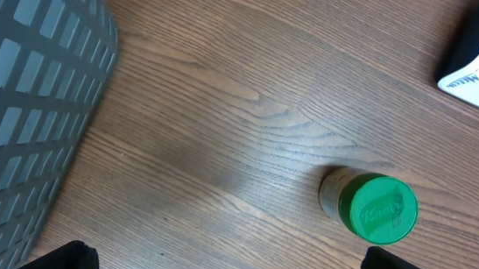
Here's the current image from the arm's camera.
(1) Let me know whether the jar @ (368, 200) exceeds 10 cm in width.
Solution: No
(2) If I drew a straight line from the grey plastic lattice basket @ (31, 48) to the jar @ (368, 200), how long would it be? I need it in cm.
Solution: 28 cm
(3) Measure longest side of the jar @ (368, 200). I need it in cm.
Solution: 10 cm
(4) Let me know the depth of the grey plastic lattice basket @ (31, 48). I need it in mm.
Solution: 166 mm
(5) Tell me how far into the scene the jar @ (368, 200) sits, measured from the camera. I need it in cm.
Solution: 26 cm
